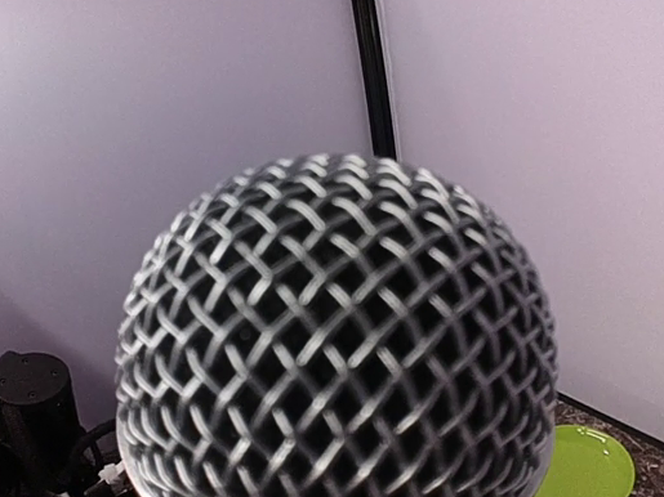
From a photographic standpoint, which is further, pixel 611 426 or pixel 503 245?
pixel 611 426

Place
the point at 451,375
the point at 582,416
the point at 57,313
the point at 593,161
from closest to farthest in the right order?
the point at 451,375 < the point at 593,161 < the point at 582,416 < the point at 57,313

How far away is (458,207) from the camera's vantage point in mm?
64

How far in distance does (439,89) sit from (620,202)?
12.90 inches

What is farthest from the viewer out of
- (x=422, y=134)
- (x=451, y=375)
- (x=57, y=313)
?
(x=422, y=134)

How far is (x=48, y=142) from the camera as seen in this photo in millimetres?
501

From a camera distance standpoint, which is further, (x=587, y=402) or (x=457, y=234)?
(x=587, y=402)

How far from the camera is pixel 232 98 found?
633mm

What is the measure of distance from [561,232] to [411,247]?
552 millimetres

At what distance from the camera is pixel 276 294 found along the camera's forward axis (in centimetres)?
5.6

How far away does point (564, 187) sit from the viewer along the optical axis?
0.51m

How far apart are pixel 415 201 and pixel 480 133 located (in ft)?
1.96

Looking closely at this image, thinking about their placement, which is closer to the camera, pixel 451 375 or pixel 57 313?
pixel 451 375

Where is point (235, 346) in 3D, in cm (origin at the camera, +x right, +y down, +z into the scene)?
(-1.2, 1.2, 5.4)

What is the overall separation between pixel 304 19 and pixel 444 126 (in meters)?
0.29

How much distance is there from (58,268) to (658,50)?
2.582 ft

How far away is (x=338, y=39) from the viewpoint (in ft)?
2.32

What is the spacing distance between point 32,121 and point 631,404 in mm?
889

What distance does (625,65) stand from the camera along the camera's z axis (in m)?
0.39

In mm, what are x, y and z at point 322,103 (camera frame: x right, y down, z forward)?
(-15, -244, 717)

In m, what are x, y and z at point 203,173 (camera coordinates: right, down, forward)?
(-0.191, -0.113, 0.632)

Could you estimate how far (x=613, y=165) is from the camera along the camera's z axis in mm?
439

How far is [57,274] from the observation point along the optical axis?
21.21 inches
